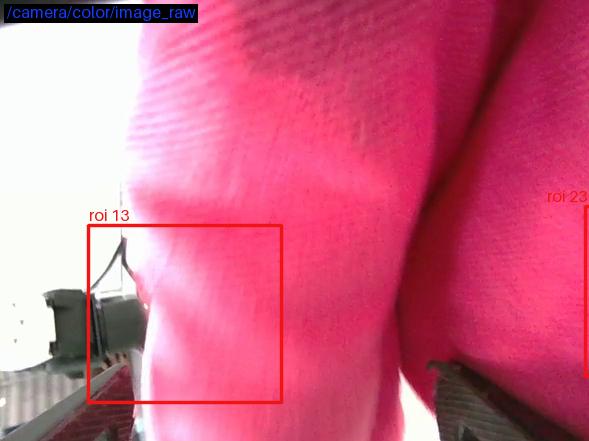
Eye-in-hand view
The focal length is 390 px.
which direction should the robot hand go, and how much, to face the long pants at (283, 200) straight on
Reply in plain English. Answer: The gripper is lined up with the long pants at (283, 200) once it moves 0.1 cm to the left and 4.8 cm up.
